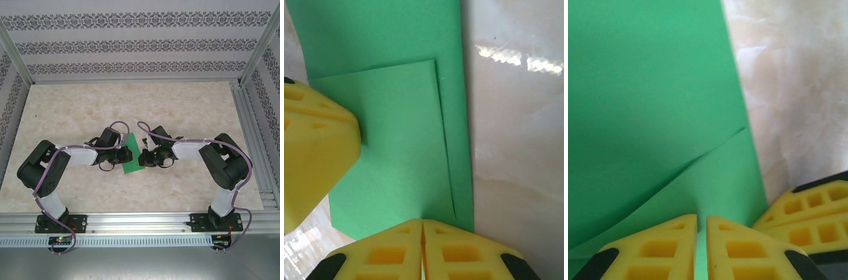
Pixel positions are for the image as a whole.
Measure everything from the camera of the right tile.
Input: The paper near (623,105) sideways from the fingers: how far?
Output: 2.7 centimetres left
